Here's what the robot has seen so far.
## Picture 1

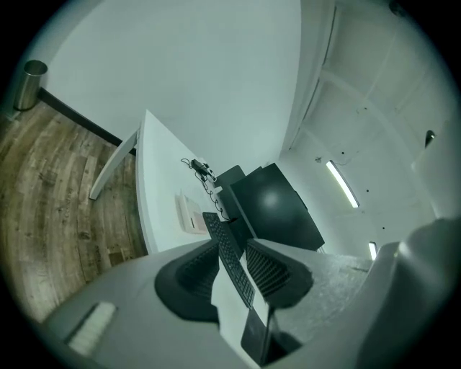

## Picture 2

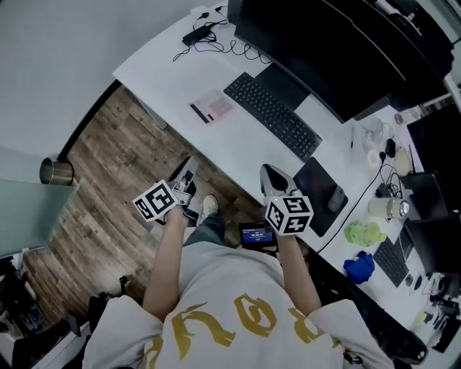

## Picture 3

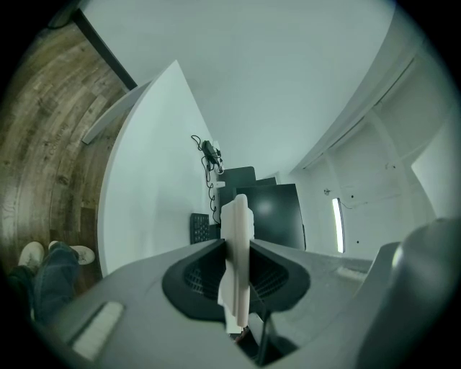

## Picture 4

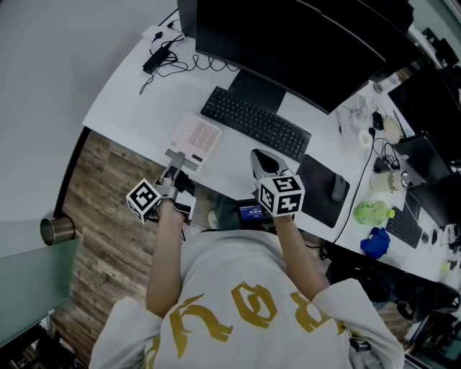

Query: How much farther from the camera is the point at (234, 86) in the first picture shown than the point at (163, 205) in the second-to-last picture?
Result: 73 cm
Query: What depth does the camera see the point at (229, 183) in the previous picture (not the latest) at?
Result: 66 cm
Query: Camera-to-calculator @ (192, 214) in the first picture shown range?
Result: 31 cm
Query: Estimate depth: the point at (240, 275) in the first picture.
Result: 36 cm
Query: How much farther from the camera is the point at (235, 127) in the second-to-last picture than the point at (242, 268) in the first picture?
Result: 86 cm
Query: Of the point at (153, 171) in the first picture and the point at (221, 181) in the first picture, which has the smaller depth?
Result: The point at (153, 171) in the first picture
